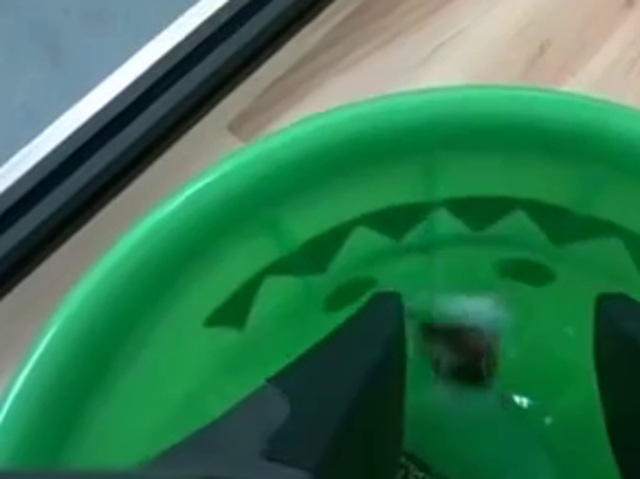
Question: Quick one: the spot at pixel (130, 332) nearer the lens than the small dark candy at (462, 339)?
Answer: yes

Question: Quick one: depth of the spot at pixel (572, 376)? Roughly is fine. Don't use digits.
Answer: eight inches

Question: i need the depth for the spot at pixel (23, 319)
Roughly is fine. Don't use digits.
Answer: eleven inches

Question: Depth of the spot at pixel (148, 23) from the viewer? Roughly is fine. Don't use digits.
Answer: fifty-three inches

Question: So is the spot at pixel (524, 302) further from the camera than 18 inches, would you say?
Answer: no

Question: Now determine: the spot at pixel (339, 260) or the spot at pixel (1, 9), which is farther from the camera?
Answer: the spot at pixel (1, 9)

